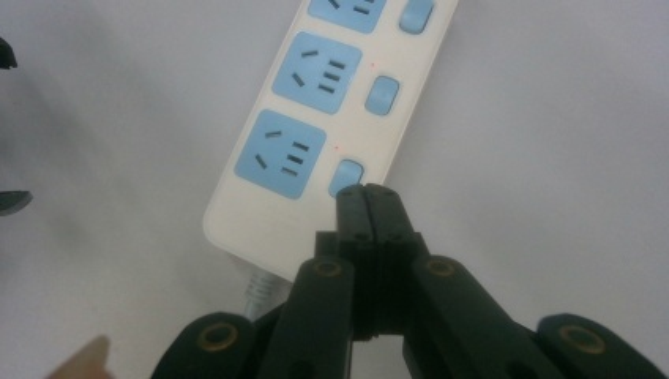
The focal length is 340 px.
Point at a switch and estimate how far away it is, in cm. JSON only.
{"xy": [387, 86], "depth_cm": 15.6}
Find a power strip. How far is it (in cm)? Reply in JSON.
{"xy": [316, 146], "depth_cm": 15.5}
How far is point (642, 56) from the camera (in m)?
0.17
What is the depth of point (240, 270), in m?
0.18
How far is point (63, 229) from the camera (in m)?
0.20
